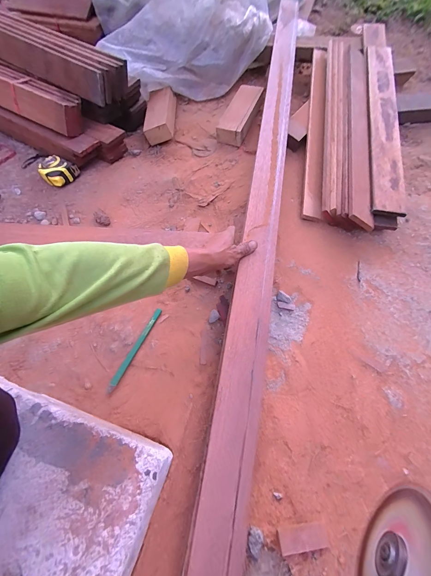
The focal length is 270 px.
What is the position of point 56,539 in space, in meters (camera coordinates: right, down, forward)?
(-0.173, 0.272, 0.296)

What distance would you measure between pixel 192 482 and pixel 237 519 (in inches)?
3.45

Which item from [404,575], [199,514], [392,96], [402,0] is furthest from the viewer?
[402,0]

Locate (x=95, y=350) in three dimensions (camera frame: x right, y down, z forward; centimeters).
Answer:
(-22.0, 11.4, 50.0)

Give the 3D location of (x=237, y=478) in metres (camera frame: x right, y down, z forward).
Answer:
(0.029, 0.250, 0.358)

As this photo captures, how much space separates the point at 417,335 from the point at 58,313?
0.559 m

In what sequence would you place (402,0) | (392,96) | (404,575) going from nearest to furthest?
1. (404,575)
2. (392,96)
3. (402,0)

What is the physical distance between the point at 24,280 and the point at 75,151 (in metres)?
0.545

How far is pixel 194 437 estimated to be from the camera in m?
0.431

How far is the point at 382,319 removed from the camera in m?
0.505

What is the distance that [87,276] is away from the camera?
272mm

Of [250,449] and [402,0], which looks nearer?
[250,449]

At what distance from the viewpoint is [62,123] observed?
618 millimetres

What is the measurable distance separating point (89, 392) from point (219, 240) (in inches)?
13.29

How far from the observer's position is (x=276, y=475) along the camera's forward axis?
15.79 inches

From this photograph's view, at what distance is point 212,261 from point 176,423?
0.854 feet

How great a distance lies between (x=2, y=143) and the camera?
0.753 m

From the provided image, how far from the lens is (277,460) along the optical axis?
1.345 ft

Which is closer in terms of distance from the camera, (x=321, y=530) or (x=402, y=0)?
(x=321, y=530)

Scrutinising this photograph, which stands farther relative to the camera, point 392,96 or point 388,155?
point 392,96

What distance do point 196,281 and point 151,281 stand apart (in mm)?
232

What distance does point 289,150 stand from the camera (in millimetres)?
729

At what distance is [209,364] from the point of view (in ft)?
1.586
